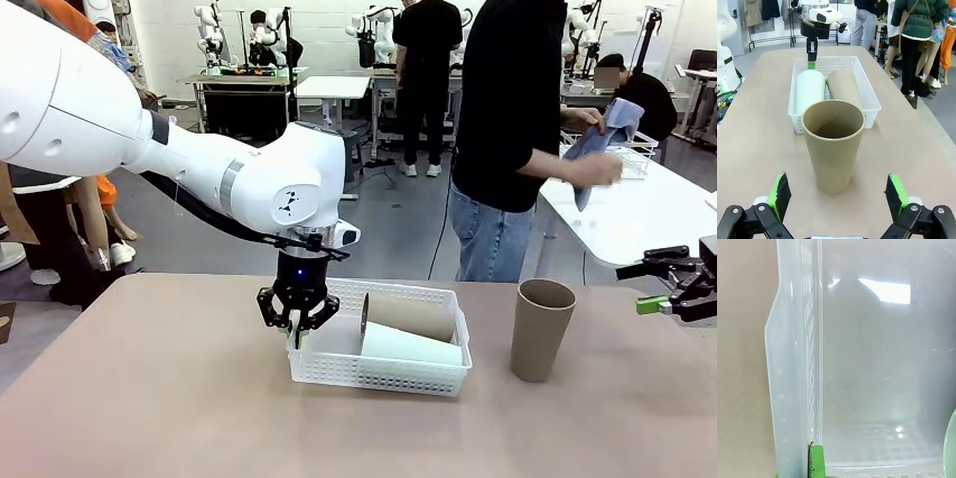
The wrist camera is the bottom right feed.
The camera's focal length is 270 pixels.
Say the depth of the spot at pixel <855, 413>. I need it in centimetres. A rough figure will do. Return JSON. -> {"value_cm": 21}
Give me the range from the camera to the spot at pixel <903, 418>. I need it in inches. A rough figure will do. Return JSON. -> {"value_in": 8}
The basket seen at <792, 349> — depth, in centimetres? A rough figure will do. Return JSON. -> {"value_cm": 9}
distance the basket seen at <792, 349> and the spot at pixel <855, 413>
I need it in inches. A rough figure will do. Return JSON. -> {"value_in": 5}
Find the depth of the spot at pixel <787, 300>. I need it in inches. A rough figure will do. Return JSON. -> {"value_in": 3}
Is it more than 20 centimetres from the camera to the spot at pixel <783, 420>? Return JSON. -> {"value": false}
